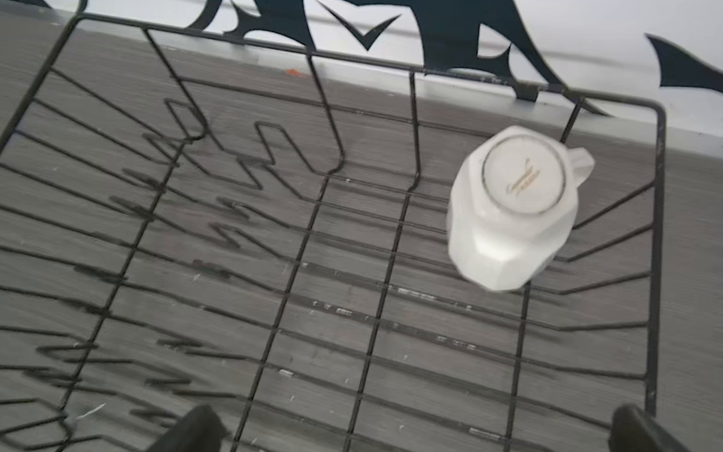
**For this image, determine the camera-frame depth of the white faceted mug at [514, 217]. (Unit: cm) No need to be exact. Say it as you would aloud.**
Twenty-one centimetres

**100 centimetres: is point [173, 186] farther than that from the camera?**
No

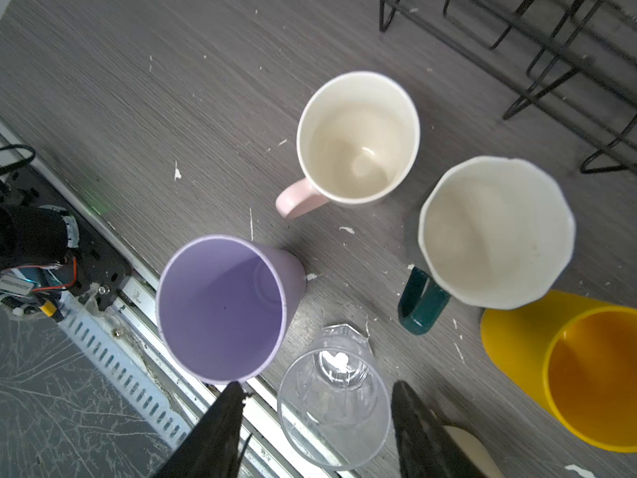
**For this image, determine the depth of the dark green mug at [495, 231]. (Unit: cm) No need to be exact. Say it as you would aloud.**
Twenty-one centimetres

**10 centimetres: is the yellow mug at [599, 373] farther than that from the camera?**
Yes

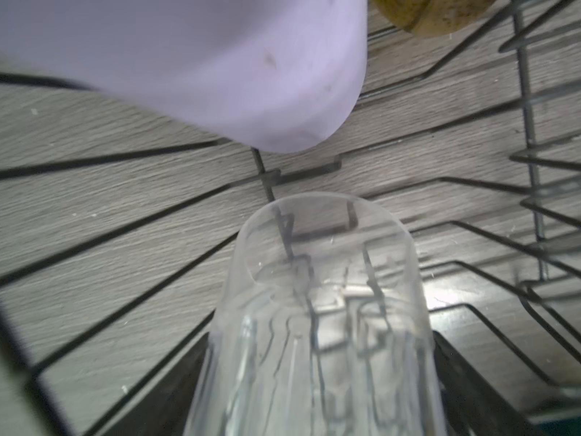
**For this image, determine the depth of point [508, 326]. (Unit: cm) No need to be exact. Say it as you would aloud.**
Sixteen centimetres

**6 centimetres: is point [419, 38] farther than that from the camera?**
Yes

